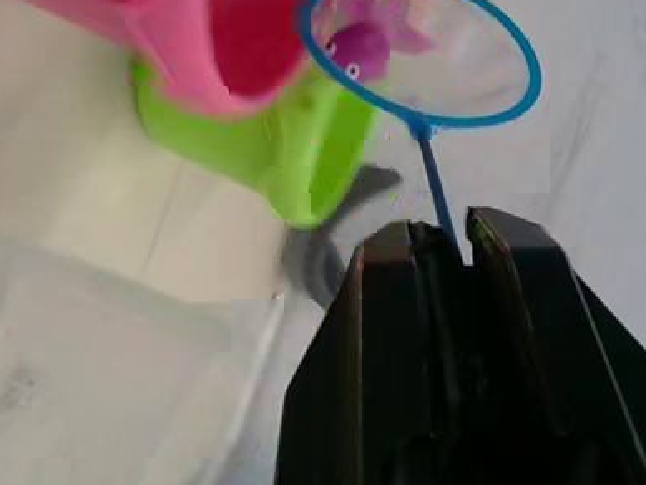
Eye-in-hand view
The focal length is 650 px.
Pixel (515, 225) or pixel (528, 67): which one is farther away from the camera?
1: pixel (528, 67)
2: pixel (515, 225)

1

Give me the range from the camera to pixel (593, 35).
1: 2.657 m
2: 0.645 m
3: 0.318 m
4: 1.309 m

2

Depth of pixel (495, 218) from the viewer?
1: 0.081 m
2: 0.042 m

1

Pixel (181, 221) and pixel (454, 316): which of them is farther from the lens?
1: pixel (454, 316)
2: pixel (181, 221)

2

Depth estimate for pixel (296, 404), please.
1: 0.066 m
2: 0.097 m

1

